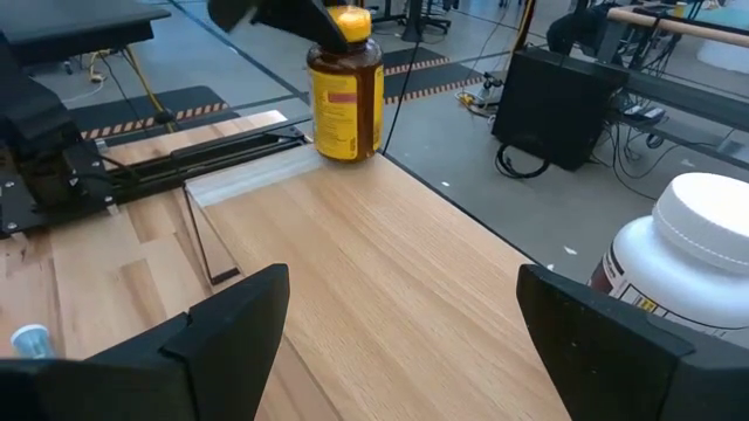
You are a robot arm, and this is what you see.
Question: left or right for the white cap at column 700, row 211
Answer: Should be right.

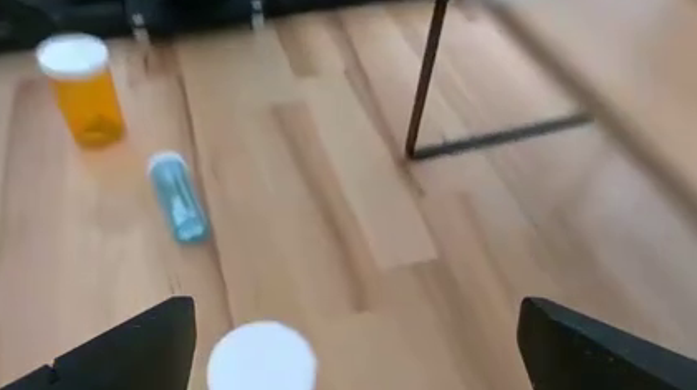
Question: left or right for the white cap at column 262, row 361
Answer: Should be left.

